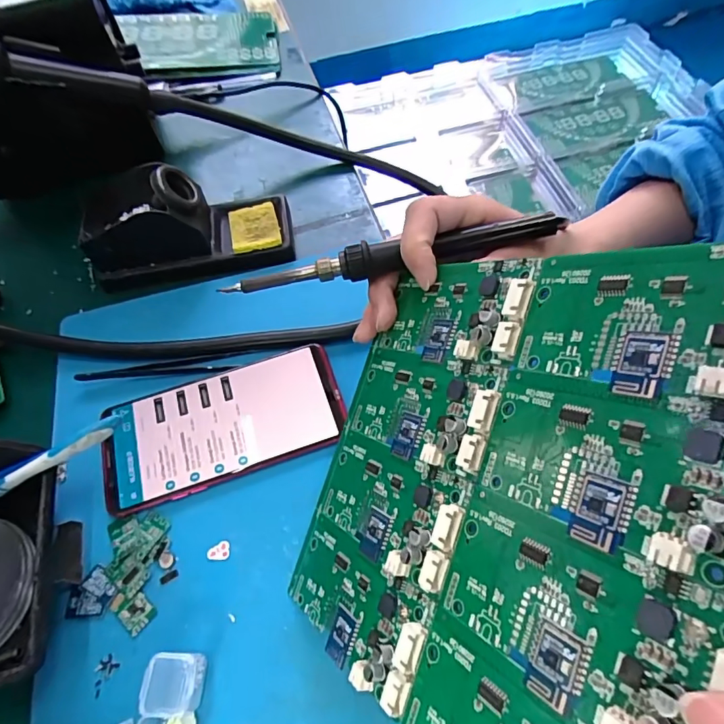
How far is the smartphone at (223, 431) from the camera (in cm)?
31.6
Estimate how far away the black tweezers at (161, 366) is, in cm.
33.8
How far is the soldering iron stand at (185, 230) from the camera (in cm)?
37.8
